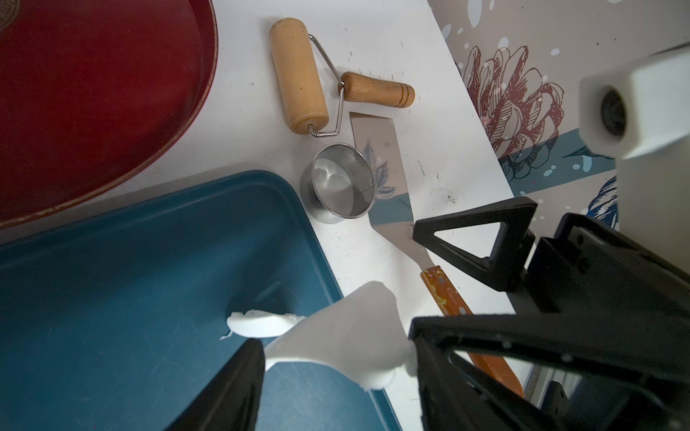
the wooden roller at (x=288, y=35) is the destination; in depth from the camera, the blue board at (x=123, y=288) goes farther
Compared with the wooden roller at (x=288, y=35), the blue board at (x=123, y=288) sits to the left in the photo.
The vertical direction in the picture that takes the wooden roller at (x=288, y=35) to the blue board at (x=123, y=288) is down.
